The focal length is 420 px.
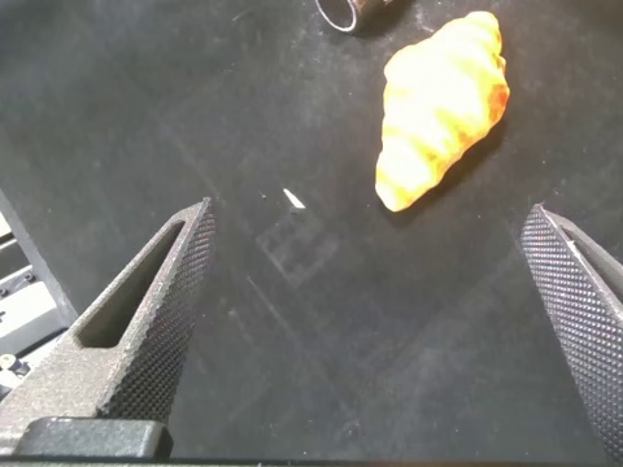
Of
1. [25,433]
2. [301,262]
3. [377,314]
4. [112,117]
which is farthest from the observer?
[112,117]

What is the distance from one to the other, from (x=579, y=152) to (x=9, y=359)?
484mm

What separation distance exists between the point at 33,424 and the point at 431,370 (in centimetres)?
23.5

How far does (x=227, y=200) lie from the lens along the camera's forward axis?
0.337 meters

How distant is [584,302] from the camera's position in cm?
9.7

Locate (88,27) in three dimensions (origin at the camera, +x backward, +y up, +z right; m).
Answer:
(-0.429, 0.203, -0.218)

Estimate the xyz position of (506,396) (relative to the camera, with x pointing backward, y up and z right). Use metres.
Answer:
(-0.246, -0.099, 0.119)

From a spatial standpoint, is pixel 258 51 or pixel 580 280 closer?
pixel 580 280

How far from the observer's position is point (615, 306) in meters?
0.087

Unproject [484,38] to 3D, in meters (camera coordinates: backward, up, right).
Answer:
(-0.274, 0.130, 0.116)

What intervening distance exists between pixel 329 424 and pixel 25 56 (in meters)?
0.460

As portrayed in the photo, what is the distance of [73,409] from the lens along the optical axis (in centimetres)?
7.4

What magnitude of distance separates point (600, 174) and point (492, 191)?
0.068 metres

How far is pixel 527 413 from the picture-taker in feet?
0.790

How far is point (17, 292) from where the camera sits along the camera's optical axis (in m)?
0.429

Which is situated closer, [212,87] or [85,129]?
[212,87]

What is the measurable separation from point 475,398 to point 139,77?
38.2 cm

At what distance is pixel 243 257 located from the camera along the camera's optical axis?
1.056ft

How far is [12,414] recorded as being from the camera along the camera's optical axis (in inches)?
2.91

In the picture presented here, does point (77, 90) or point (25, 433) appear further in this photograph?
point (77, 90)

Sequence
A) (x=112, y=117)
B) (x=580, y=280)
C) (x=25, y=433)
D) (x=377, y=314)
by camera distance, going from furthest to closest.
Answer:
(x=112, y=117) → (x=377, y=314) → (x=580, y=280) → (x=25, y=433)

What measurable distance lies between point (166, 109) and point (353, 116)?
0.551ft

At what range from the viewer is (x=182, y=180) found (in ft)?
1.160
